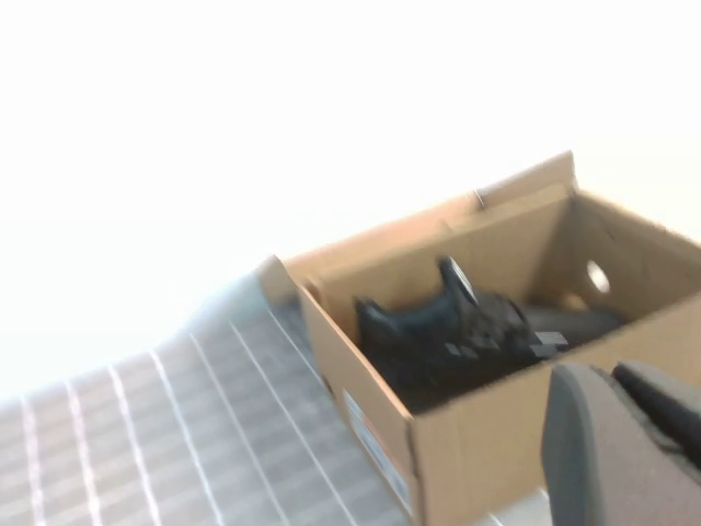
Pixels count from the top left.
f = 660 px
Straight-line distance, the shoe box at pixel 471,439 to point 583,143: 604 mm.
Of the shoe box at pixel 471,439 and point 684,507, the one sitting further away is the shoe box at pixel 471,439.
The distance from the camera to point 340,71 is 733 mm.
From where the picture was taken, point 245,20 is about 665 mm away.
